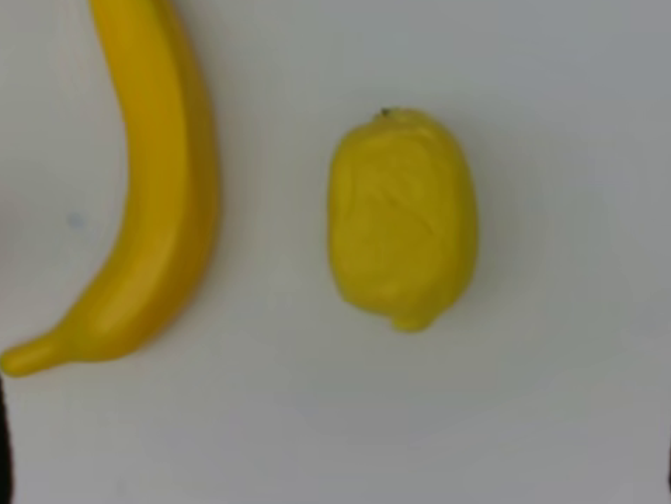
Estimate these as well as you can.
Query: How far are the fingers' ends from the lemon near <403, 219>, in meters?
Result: I'd put it at 0.191 meters.
